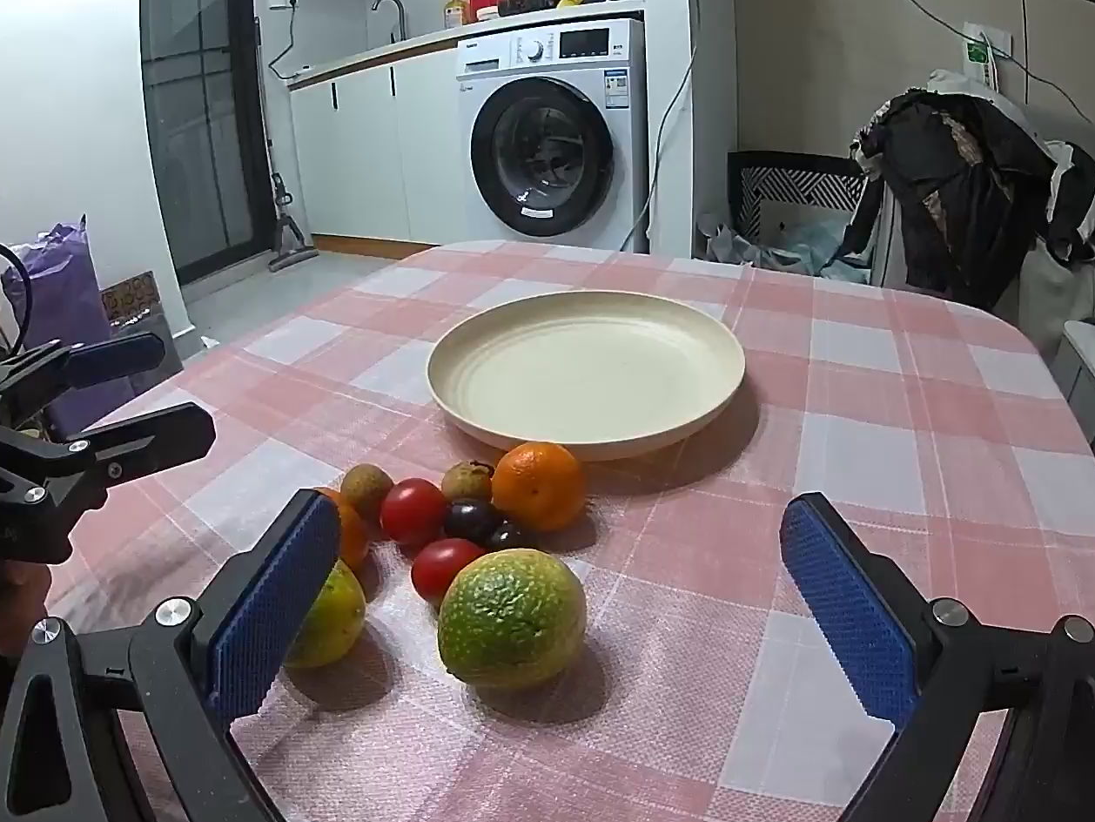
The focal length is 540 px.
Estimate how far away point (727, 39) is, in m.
2.07
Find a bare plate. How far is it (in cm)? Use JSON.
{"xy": [587, 376], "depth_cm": 36.8}
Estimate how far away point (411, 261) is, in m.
0.66
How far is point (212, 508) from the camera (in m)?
0.26
